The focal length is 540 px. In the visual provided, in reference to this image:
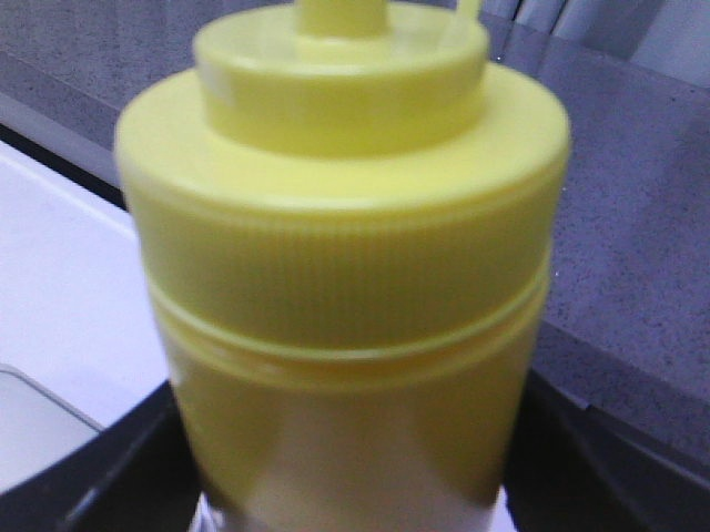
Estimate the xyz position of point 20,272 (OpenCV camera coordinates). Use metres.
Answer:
(-0.226, 0.013, 0.376)

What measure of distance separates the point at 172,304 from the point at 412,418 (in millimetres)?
33

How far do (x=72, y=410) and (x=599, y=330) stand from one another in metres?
0.27

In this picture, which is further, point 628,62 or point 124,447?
point 628,62

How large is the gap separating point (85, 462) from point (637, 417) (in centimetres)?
29.9

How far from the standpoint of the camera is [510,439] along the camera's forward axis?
0.317ft

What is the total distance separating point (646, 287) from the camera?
34.1cm

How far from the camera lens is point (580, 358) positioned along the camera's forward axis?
297 mm

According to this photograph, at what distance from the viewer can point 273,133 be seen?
0.06 m

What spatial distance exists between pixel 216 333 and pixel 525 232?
1.50 inches

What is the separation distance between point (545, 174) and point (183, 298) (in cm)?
4.4

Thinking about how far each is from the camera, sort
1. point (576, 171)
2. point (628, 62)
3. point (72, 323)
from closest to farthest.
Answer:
point (72, 323) → point (576, 171) → point (628, 62)

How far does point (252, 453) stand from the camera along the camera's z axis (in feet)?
0.24

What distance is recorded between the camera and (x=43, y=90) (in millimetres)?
414

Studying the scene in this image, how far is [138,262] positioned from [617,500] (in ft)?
1.27

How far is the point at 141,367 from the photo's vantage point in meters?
0.34

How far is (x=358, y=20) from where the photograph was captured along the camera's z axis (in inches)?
2.52

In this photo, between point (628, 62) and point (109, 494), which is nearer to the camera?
point (109, 494)

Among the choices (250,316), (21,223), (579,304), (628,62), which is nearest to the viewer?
(250,316)

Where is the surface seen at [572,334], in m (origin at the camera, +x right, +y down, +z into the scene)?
(0.118, 0.043, 0.294)

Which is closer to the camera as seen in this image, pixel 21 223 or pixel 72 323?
pixel 72 323

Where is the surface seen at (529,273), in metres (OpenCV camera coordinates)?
(0.022, 0.002, 0.069)

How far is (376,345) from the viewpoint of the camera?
2.42 inches
